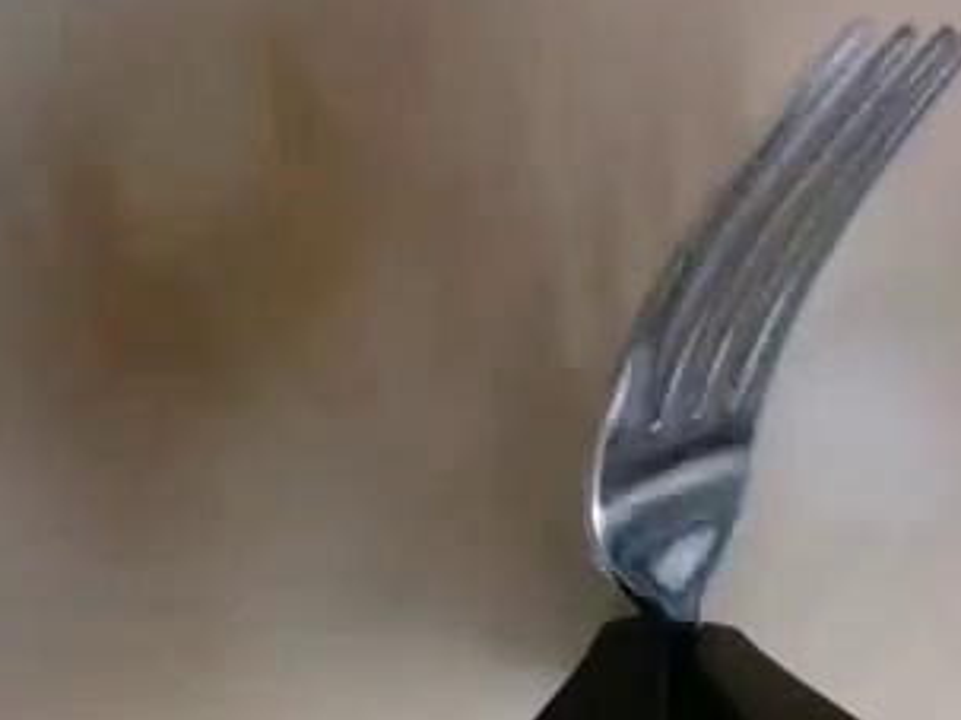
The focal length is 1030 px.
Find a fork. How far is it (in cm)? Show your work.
Pixel: (737, 360)
Endpoints: (613, 577), (877, 36)
Size in the image = sqrt((877 - 613)**2 + (577 - 36)**2) = 602 px
Real size ~ 5.6 cm
Depth = focal length * real size / size in the image = 1030 * 5.6 / 602 = 9.6 cm
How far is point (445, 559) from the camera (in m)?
0.099
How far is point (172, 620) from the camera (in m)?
0.091
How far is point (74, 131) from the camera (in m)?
0.070
